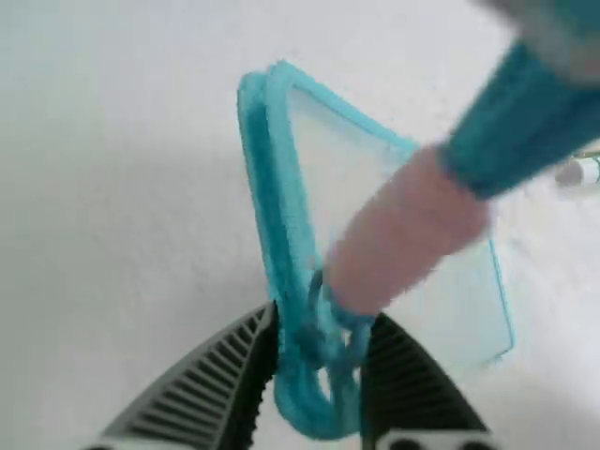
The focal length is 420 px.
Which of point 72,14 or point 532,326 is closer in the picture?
point 532,326

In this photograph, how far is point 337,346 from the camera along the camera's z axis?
0.400ft

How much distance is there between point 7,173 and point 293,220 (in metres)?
0.284

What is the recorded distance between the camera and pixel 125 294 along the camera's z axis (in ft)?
0.946

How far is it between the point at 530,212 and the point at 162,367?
0.872 ft

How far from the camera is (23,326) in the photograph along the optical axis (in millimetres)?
286

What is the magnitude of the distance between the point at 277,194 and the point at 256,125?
27mm

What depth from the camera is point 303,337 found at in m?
0.125

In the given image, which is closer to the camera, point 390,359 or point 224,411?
point 224,411

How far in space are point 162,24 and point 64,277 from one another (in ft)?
0.690

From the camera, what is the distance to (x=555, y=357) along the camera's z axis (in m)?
0.265

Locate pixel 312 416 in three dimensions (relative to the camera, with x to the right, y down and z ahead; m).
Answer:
(0.003, 0.054, 0.121)

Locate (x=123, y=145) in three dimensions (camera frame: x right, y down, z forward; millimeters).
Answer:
(-132, -61, 317)

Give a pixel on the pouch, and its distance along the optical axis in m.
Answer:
(282, 187), 0.138 m

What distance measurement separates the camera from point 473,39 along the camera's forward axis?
328 mm

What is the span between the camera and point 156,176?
1.015ft

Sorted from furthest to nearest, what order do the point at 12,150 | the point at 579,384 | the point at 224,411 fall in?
1. the point at 12,150
2. the point at 579,384
3. the point at 224,411

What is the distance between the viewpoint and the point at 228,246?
29.4 centimetres
